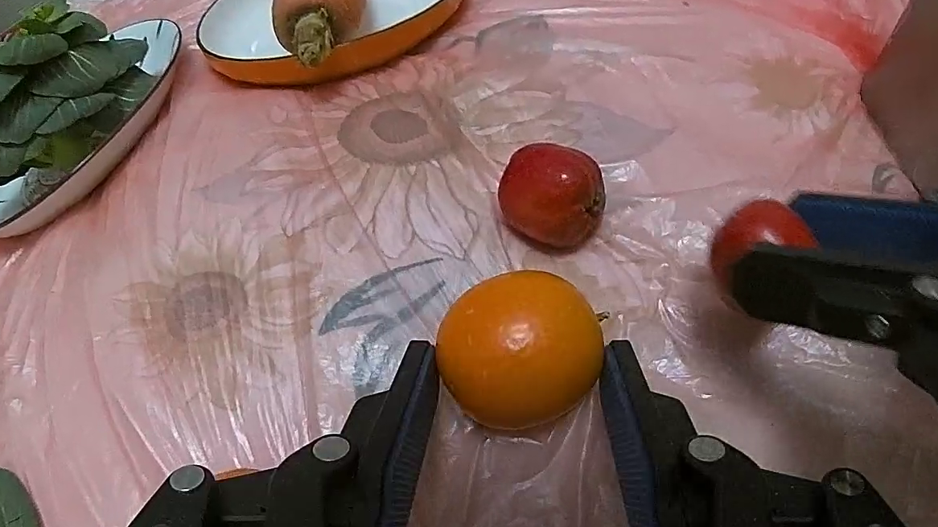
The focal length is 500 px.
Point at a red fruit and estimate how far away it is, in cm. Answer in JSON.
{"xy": [550, 187], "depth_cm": 15.1}
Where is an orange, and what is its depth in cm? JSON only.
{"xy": [519, 343], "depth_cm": 10.6}
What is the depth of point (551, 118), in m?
0.202
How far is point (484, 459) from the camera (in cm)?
12.2
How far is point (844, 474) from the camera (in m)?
0.064
